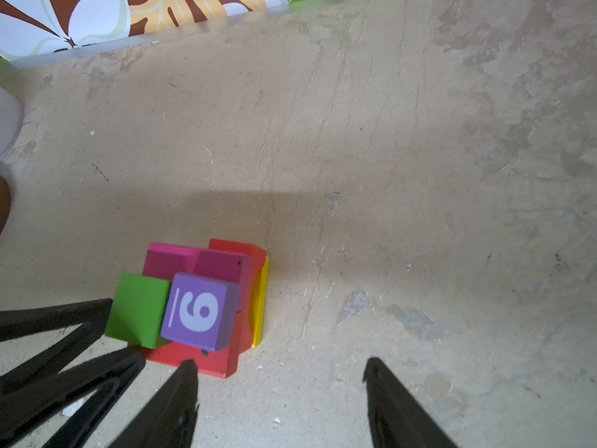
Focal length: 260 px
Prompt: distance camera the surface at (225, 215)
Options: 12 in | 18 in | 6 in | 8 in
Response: 8 in

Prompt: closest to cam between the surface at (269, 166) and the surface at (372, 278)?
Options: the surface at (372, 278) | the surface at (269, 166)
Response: the surface at (372, 278)

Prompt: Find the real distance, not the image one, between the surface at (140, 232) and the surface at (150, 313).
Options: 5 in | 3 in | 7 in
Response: 5 in

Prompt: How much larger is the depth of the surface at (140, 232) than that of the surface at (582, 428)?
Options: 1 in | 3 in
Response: 3 in

